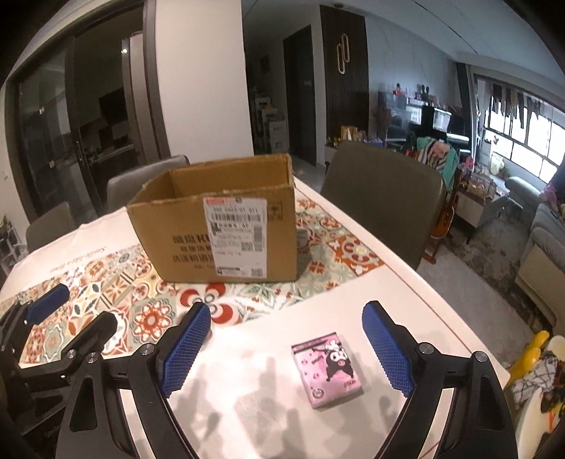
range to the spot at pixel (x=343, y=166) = 55.9 centimetres
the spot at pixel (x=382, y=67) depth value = 199.8 centimetres
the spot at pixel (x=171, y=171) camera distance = 34.6 centimetres
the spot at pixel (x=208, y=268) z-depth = 29.8 centimetres
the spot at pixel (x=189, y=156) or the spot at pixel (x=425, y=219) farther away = The spot at pixel (x=189, y=156)
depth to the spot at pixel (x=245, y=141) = 140.9 centimetres
